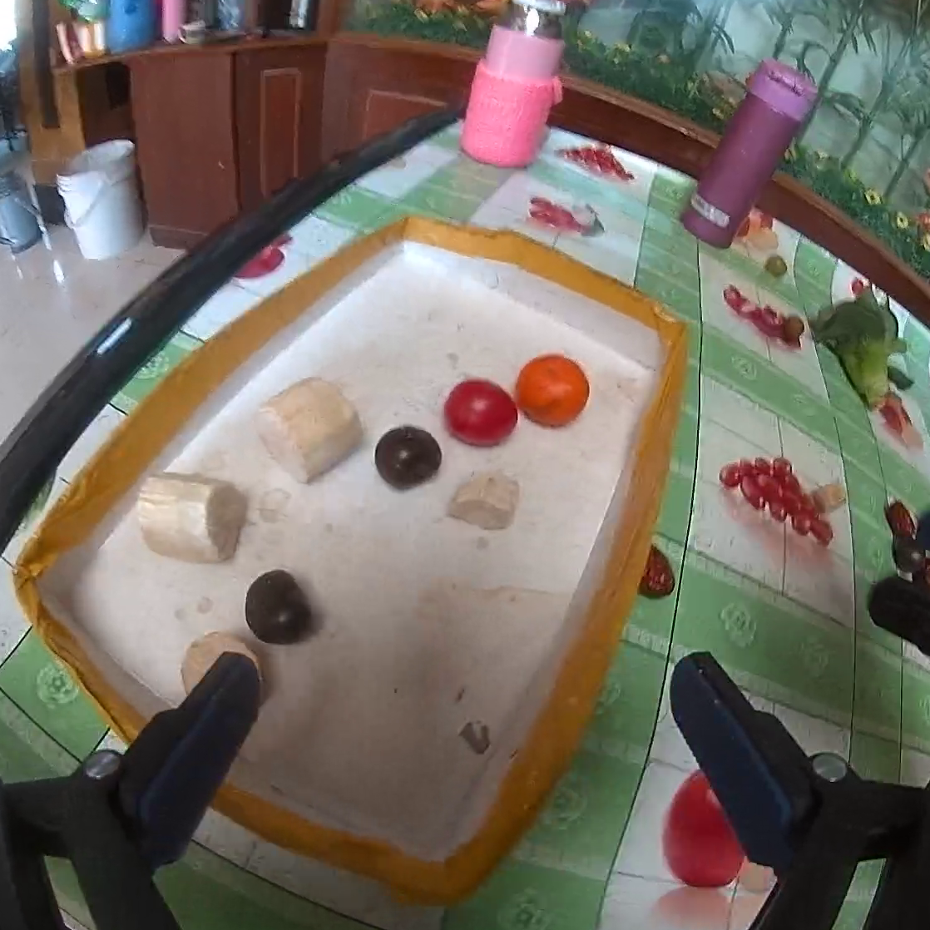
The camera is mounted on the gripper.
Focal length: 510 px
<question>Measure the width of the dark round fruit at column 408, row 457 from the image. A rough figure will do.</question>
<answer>3 centimetres</answer>
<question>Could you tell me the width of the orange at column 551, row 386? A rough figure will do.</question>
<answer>4 centimetres</answer>
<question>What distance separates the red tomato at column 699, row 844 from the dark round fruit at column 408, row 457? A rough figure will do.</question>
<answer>20 centimetres</answer>
